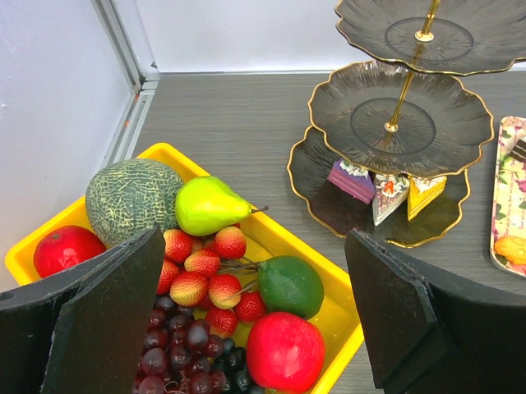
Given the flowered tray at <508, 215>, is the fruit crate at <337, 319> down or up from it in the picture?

down

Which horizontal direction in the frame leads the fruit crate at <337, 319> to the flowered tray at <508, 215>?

right

